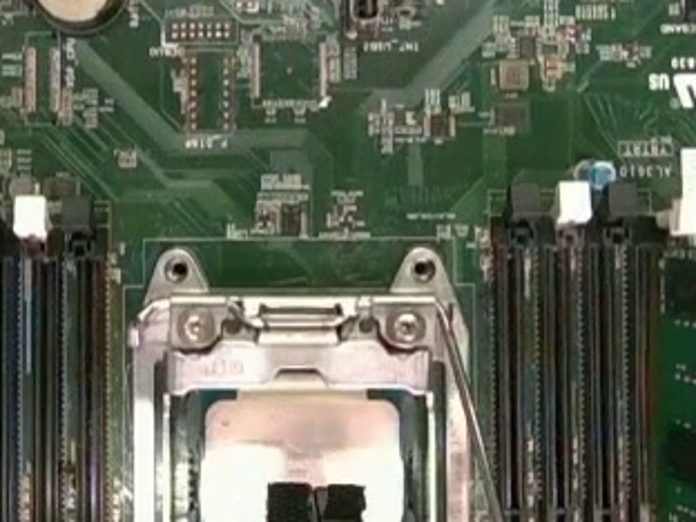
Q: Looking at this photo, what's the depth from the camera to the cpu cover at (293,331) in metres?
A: 0.197 m
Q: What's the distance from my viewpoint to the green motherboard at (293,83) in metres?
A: 0.201 m
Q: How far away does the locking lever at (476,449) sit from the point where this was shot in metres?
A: 0.205 m
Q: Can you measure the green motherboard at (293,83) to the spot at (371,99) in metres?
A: 0.018 m
